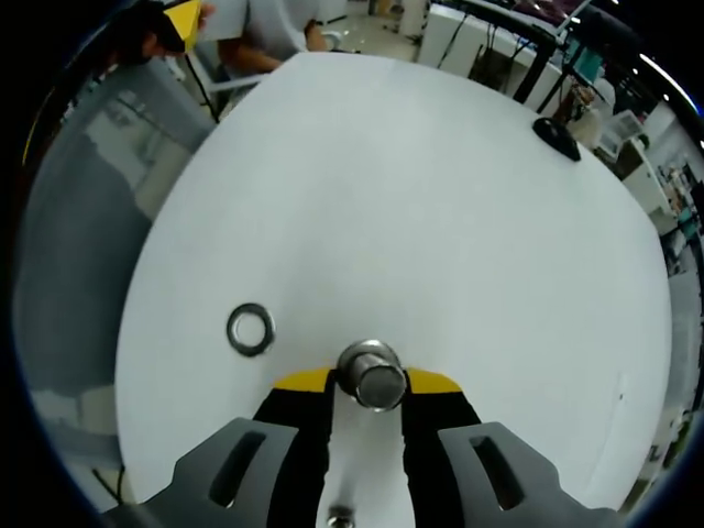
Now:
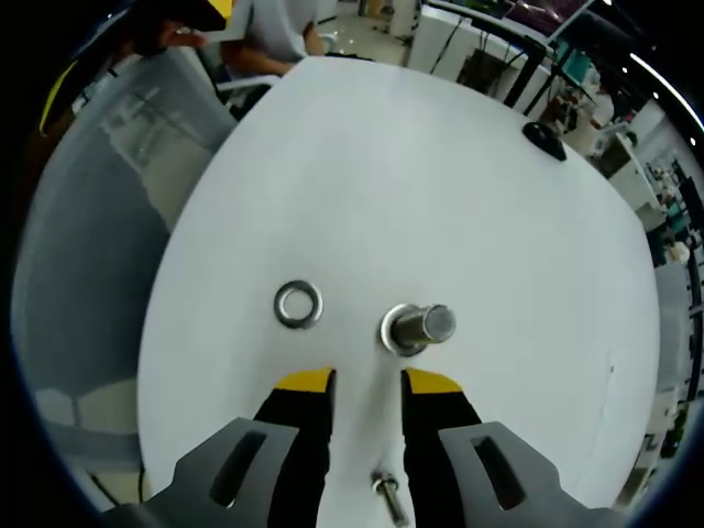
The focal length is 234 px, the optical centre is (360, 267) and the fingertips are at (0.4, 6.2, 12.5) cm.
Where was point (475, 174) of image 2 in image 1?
[477, 174]
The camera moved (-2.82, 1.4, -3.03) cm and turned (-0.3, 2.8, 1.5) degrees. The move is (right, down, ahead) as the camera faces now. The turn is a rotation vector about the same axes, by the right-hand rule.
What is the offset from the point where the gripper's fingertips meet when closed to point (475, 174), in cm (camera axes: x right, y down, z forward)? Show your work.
In image 1: (477, 174)
Lens distortion: too large to triangulate
Depth ≈ 22.3 cm
Right of the camera ≈ 12.9 cm
Down from the camera ≈ -10.4 cm
Offset = (right, down, depth) - fingertips = (12.9, -10.4, 22.3) - (0.4, 6.2, 12.5) = (12.5, -16.6, 9.8) cm
Between the fingers? no
